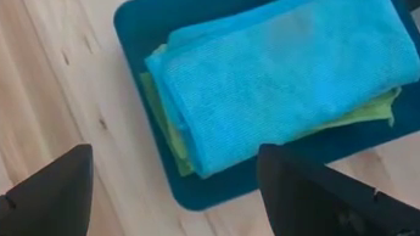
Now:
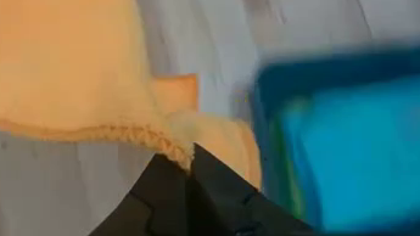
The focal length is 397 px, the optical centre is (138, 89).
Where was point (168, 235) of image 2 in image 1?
on the gripper
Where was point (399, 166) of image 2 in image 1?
[272, 85]
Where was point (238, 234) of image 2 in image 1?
on the gripper
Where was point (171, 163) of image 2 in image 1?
on the gripper
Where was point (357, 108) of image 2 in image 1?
[218, 34]
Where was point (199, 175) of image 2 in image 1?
on the gripper
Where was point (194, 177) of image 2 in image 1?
on the gripper
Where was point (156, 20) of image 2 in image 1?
out of view
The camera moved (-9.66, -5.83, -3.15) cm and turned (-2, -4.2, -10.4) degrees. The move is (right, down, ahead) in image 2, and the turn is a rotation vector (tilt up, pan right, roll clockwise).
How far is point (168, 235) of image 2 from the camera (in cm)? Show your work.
Same point in image 1: it moves with the camera, so can't triangulate
Depth ≈ 6.0 cm
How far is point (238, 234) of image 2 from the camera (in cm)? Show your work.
Same point in image 1: it moves with the camera, so can't triangulate
Depth ≈ 6.0 cm
